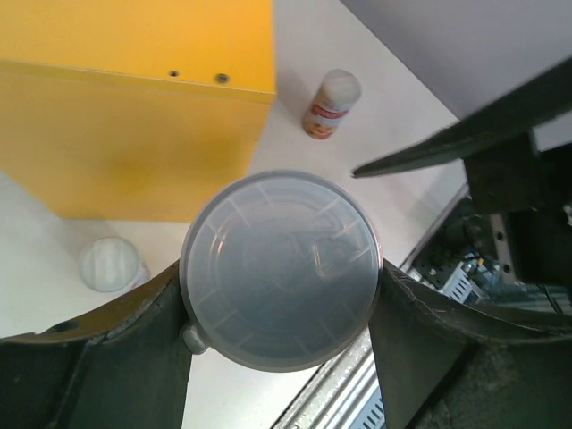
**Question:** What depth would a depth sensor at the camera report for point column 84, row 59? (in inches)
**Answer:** The distance between the camera and point column 84, row 59 comes out to 8.5 inches.

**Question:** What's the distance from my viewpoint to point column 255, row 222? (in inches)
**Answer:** The estimated depth of point column 255, row 222 from the camera is 4.3 inches.

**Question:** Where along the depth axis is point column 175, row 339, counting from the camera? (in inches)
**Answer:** The z-distance from the camera to point column 175, row 339 is 4.2 inches.

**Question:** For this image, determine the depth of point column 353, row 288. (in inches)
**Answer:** The range from the camera to point column 353, row 288 is 4.4 inches.

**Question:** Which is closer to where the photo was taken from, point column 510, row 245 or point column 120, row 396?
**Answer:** Out of point column 510, row 245 and point column 120, row 396, closest to the camera is point column 120, row 396.

